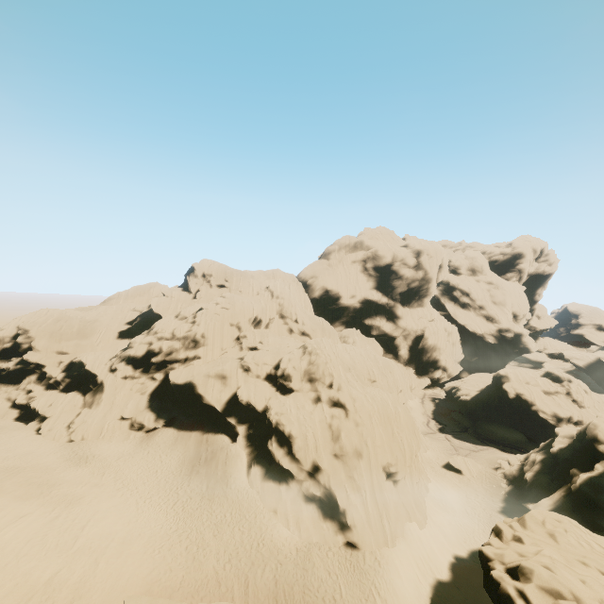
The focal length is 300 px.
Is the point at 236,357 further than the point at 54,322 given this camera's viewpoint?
No

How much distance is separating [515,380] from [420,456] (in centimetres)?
2243

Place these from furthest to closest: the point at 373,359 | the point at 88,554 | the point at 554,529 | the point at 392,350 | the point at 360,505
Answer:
1. the point at 392,350
2. the point at 373,359
3. the point at 360,505
4. the point at 88,554
5. the point at 554,529

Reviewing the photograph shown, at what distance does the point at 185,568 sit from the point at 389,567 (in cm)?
1442

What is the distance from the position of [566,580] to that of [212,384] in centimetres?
3727

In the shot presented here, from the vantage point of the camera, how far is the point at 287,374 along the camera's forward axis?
39344mm

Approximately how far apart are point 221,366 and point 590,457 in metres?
42.8

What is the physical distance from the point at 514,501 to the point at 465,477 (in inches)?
233

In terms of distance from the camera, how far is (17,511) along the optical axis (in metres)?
22.5

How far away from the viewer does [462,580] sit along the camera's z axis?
75.7ft

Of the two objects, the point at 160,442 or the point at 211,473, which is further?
the point at 160,442

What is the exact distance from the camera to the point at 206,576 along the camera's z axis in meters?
20.5

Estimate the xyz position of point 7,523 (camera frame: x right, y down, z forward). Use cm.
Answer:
(-2054, 1541, 2103)

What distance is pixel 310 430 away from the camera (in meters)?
30.9

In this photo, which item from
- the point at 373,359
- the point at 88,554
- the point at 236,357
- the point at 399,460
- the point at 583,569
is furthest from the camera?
the point at 373,359

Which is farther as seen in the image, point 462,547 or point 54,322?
point 54,322

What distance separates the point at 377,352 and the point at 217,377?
41854 millimetres

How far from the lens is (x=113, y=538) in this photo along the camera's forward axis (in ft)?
72.3

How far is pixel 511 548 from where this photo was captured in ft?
41.6

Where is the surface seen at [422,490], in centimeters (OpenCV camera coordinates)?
(1315, 2057, 3300)

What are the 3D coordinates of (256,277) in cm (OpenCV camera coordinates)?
(-1037, -545, 6844)

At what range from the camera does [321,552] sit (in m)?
22.9

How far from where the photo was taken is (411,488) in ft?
96.9
